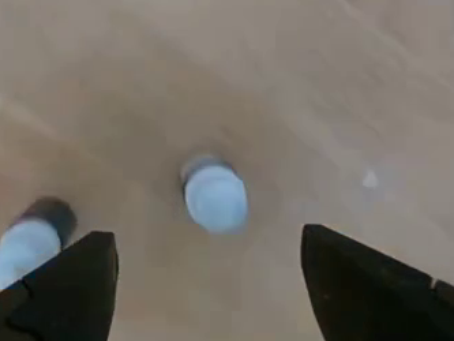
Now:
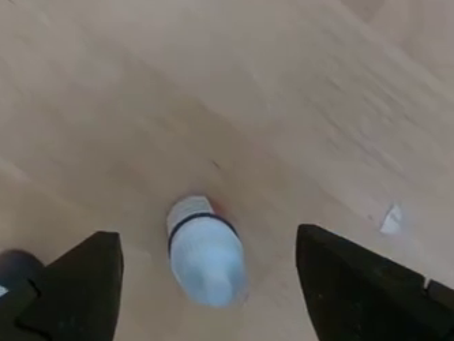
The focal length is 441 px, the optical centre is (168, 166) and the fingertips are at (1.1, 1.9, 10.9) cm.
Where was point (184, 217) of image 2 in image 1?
[196, 166]
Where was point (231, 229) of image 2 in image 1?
[237, 174]
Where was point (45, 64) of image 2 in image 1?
[73, 39]
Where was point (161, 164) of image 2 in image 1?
[175, 124]
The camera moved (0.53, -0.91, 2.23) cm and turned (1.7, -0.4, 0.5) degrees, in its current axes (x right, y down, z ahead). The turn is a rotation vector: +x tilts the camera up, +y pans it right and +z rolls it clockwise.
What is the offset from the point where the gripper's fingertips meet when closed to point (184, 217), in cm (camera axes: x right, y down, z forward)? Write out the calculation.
In image 1: (196, 166)
Lens distortion: small
Corrected for the turn = (196, 166) rotated by (-1.7, 0.4, -0.5) degrees = (199, 179)
Disparity in y = 179 - 217 = -38 px
Pixels from centre = 179 - 166 = 13 px
Depth = (focal length * move down - pixels from centre * move ahead) / disparity = (441 * (-0.91) - 13 * 2.23) / (-38) = (-401.31 - 28.99) / (-38) = -430.3 / (-38) = 11.3 cm
Right of the camera = (x - centre x) * depth / focal length = (184 - 168) * 11.3 / 441 = 0.4 cm
Down from the camera = (y - centre y) * depth / focal length = (217 - 166) * 11.3 / 441 = 1.3 cm
From the fingertips = (right, down, depth) - fingertips = (0.4, 1.3, 11.3) - (1.1, 1.9, 10.9) = (-0.7, -0.6, 0.4) cm
Between the fingers? maybe
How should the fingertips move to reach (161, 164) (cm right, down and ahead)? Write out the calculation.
In image 1: (175, 124)
Lens distortion: small
Corrected for the turn = (175, 124) rotated by (-1.7, 0.4, -0.5) degrees = (178, 137)
Disparity in y = 137 - 164 = -27 px
Pixels from centre = 137 - 166 = -29 px
Depth = (focal length * move down - pixels from centre * move ahead) / disparity = (441 * (-0.91) - (-29) * 2.23) / (-27) = (-401.31 - (-64.67)) / (-27) = -336.64 / (-27) = 12.5 cm
Right of the camera = (x - centre x) * depth / focal length = (161 - 168) * 12.5 / 441 = -0.2 cm
Down from the camera = (y - centre y) * depth / focal length = (164 - 166) * 12.5 / 441 = -0.1 cm
From the fingertips = (right, down, depth) - fingertips = (-0.2, -0.1, 12.5) - (1.1, 1.9, 10.9) = (-1.3, -2.0, 1.6) cm
Between the fingers? no
